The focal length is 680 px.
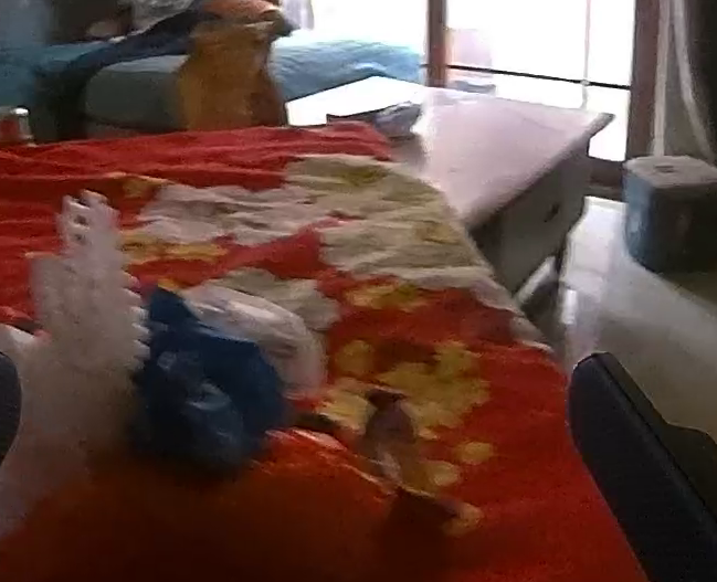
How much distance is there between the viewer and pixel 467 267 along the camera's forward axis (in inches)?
18.39

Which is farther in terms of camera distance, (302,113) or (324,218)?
(302,113)

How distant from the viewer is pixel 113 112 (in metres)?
1.937

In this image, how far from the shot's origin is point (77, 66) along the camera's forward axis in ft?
6.653

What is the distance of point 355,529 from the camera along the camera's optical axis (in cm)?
22.9

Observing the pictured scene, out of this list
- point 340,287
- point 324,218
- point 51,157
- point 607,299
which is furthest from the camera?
point 607,299

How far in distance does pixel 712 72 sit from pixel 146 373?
1863 millimetres

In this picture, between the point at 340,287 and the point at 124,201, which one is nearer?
the point at 340,287

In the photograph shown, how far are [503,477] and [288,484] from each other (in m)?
0.111

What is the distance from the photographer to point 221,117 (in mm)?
1085

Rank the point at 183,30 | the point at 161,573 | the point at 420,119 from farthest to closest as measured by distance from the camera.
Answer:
the point at 183,30, the point at 420,119, the point at 161,573

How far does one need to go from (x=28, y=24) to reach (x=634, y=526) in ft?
9.849

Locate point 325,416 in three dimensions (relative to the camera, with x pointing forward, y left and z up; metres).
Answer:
(0.304, 0.014, -0.057)

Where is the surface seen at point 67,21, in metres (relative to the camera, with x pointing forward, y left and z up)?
(2.614, 1.276, 1.157)

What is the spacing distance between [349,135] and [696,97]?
1.379 m

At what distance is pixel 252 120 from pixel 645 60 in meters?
1.539

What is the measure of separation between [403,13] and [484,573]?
253.1 cm

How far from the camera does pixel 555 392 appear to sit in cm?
34.6

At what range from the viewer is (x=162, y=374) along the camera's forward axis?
8.78 inches

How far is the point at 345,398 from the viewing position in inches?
13.84

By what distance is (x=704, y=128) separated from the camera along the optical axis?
67.59 inches

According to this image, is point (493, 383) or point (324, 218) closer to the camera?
point (493, 383)

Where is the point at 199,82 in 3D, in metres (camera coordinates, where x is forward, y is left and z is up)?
(1.072, 0.265, 0.345)
